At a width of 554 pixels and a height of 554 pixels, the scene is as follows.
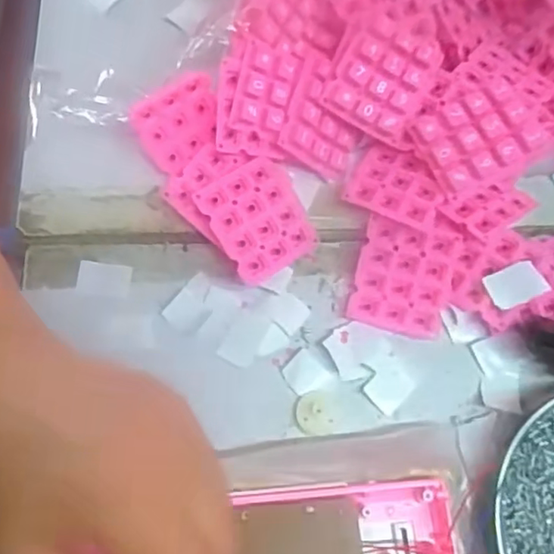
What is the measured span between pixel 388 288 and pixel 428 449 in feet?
0.289

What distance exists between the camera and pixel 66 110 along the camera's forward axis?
0.346 m

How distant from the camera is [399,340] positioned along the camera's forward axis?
1.111ft

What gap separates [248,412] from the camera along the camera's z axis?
0.326m

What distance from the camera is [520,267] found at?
0.335 meters

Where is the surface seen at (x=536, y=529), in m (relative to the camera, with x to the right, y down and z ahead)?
(0.126, 0.123, 0.304)

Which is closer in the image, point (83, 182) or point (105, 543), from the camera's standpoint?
point (105, 543)

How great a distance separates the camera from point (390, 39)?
1.082 ft

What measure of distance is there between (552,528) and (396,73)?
0.803 feet

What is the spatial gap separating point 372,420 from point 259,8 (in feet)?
0.737

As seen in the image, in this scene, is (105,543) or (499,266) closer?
(105,543)

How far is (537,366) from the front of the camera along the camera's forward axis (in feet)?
1.114

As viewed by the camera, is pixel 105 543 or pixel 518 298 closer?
pixel 105 543

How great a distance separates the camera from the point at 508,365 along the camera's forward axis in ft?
1.112

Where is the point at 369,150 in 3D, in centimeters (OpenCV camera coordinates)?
(5.3, -7.3, 35.1)

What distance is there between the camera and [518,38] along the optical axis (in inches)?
14.96

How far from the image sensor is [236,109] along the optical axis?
0.330 metres

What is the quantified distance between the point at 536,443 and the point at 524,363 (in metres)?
0.045

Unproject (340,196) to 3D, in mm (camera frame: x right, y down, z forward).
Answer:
(36, -46, 348)

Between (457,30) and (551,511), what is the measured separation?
268 millimetres

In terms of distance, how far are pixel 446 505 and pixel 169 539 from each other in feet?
0.470
